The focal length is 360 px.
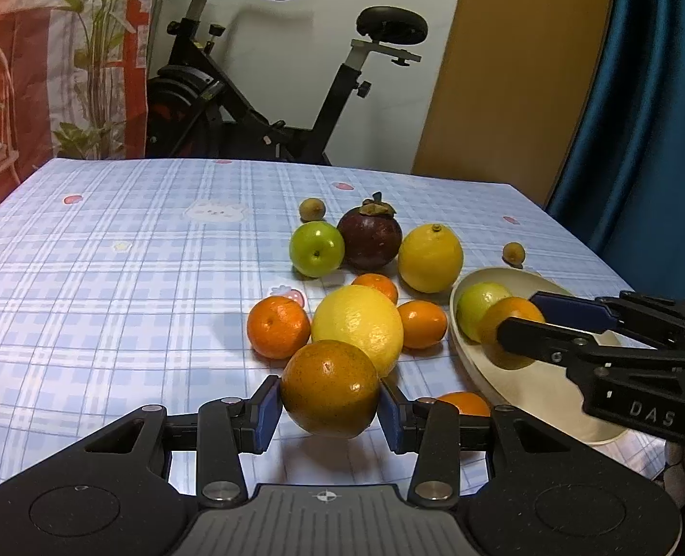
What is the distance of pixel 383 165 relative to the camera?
1.286m

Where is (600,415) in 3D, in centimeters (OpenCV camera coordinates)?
(10.0, 5.1, 10.5)

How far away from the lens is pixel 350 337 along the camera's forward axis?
7.37 inches

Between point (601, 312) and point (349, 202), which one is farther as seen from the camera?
point (349, 202)

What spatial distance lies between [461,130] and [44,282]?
2.259 feet

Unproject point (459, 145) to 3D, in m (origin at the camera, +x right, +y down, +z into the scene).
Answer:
(0.229, -0.261, 0.647)

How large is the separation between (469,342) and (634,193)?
1.717 ft

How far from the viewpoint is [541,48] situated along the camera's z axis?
49.5cm

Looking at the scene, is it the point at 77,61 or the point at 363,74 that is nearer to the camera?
the point at 77,61

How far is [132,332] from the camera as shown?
7.94 inches

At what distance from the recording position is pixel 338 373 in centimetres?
12.4

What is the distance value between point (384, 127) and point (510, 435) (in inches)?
50.53

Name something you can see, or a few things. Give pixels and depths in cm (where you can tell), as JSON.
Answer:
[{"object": "green apple", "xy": [317, 249], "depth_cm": 26.4}, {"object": "mandarin", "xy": [277, 326], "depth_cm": 19.8}, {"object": "small orange fruit", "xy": [424, 324], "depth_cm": 22.7}, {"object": "pale green fruit", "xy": [477, 306]}, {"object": "checked tablecloth", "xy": [93, 272], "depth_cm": 23.6}, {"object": "cream plate", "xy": [527, 388], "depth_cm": 22.2}]

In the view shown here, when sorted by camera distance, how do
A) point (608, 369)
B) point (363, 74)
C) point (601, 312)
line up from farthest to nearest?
point (363, 74), point (601, 312), point (608, 369)

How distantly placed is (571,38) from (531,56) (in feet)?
0.336

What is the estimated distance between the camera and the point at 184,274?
0.259 metres

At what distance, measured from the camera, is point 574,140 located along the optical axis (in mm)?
575

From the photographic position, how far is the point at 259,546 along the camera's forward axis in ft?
0.141
